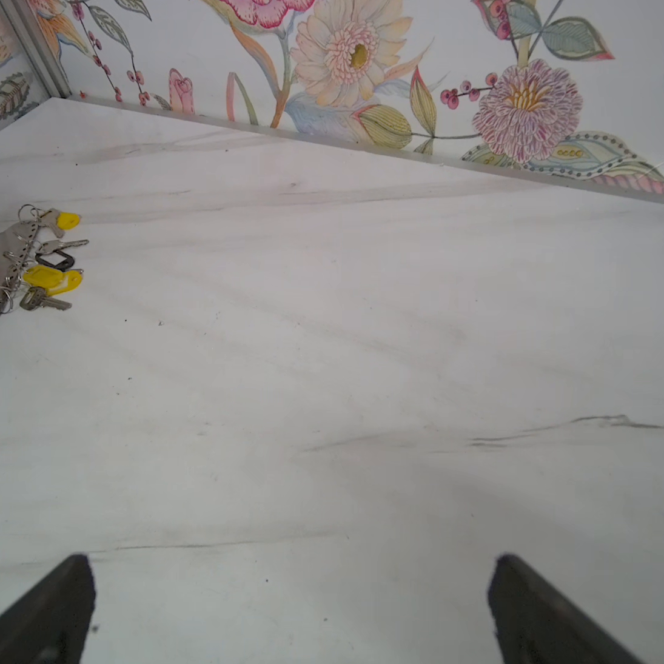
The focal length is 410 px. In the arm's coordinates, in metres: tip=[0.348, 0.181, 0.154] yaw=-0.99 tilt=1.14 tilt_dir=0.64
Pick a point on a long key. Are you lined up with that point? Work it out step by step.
Long key: pixel (34, 299)
Spot straight below the gripper: (322, 638)
Offset right in the image ≈ -0.257 m
Offset up in the image ≈ 0.257 m
Image right, in the arm's axes = (cos(yaw), sin(yaw)) = (cos(-0.99), sin(-0.99)) = (0.549, -0.836)
Image up, in the arm's axes = (-sin(yaw), cos(yaw)) = (0.836, 0.549)
Move = offset right × image right + offset up × image up = -0.257 × (0.549, -0.836) + 0.257 × (0.836, 0.549) = (0.074, 0.356) m
Goal = tip + move = (0.348, 0.181) + (0.074, 0.356) = (0.422, 0.537) m
Length of the move = √(0.074² + 0.356²) = 0.364 m
Lined up (within 0.02 m)? 0.364 ≥ 0.02, so no
